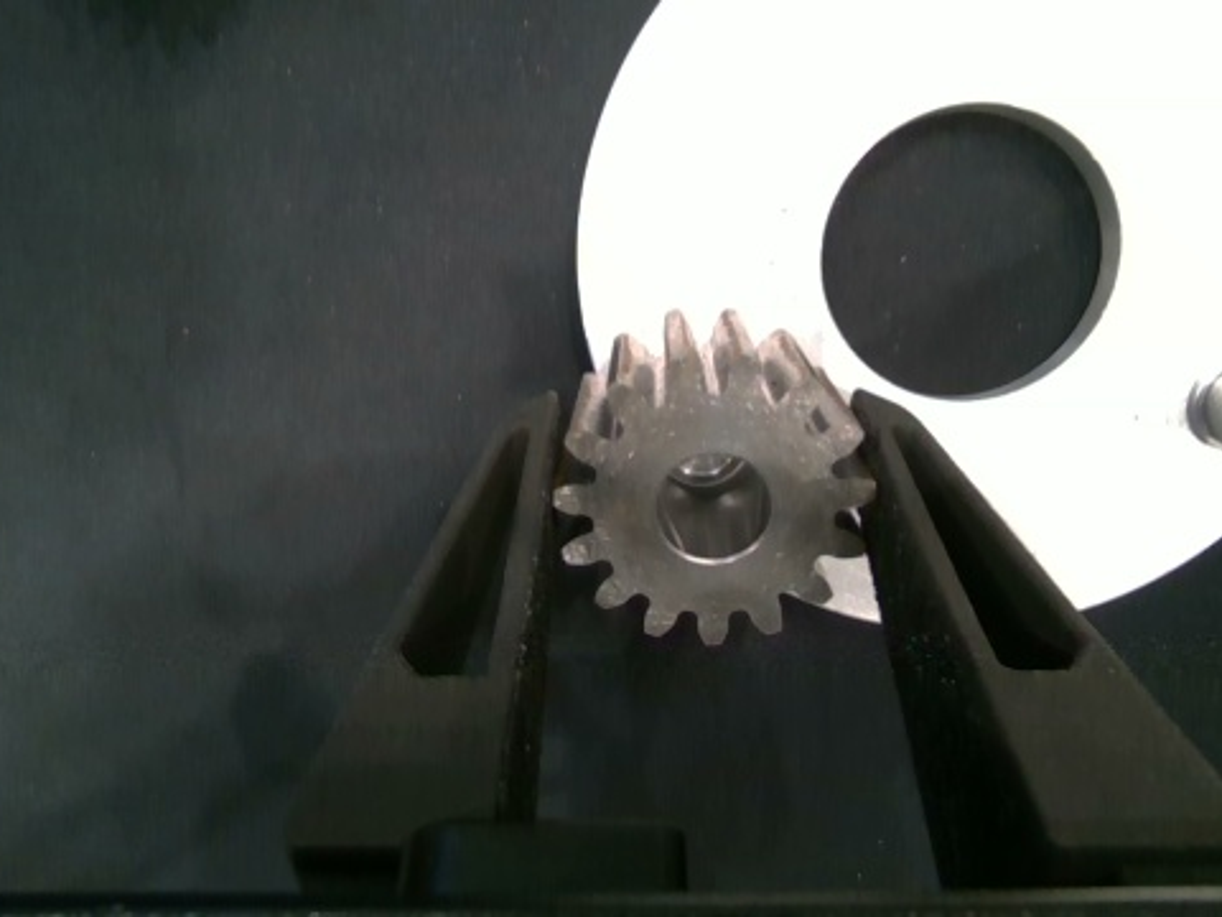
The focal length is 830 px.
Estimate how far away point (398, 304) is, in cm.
16.4
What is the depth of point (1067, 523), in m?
0.149
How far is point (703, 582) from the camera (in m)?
0.109
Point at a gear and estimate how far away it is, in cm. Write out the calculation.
Position in the image: (711, 434)
Endpoints: (571, 451), (859, 503)
Size in the image = sqrt((859 - 571)**2 + (503 - 451)**2) = 293 px
Real size ~ 3.7 cm
Depth = focal length * real size / size in the image = 830 * 3.7 / 293 = 10.5 cm
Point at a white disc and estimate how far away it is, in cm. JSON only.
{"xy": [1220, 103], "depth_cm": 13.4}
